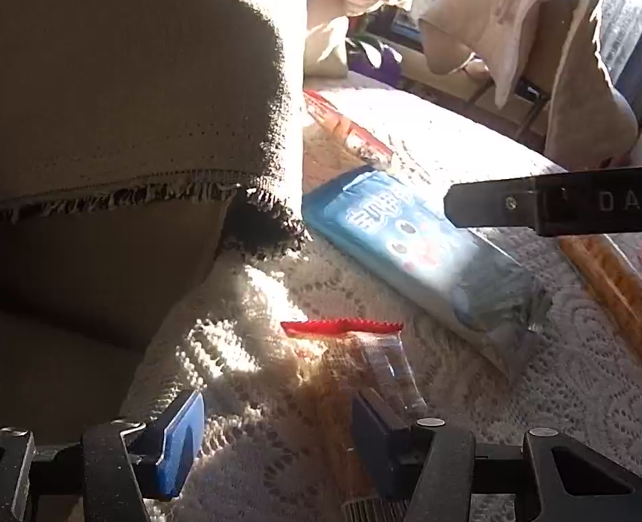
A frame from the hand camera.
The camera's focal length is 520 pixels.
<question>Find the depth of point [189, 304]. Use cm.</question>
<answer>21.7 centimetres</answer>
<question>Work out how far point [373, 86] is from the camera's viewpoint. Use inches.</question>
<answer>18.4 inches</answer>
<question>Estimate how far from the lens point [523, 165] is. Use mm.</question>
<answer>466 millimetres</answer>
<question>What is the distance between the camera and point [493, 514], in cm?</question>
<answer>18.0 centimetres</answer>
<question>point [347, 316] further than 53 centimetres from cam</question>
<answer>no</answer>
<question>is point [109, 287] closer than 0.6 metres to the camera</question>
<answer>yes</answer>
